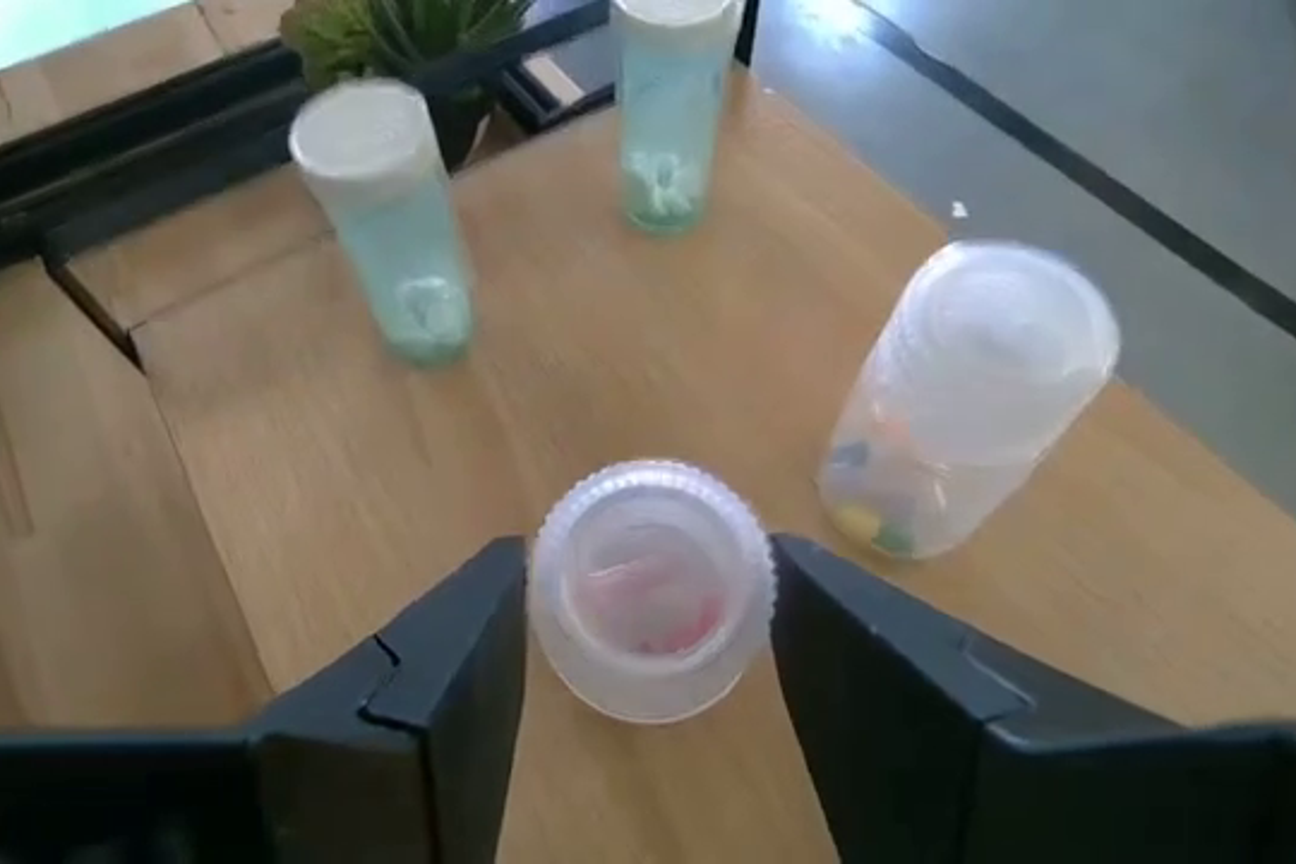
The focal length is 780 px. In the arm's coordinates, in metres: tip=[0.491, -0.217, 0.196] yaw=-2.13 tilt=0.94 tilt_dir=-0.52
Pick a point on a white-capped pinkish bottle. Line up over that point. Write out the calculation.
White-capped pinkish bottle: at (646, 589)
Where the gripper would land: (661, 564)
Offset right in the picture: about -0.002 m
Offset up in the picture: about -0.007 m
Picture right, in the arm's axes = (cos(yaw), sin(yaw)) = (cos(-2.13), sin(-2.13)) = (-0.531, -0.848)
Picture up, in the arm's axes = (-sin(yaw), cos(yaw)) = (0.848, -0.531)
Move = offset right * picture right + offset up * picture up = -0.002 * (-0.531, -0.848) + (-0.007) * (0.848, -0.531) = (-0.005, 0.005) m
New position = tip + move = (0.491, -0.217) + (-0.005, 0.005) = (0.486, -0.212) m
Length of the move = sqrt((-0.005)^2 + 0.005^2) = 0.007 m
Lined up before moving (within 0.02 m)? 0.007 < 0.02, so yes
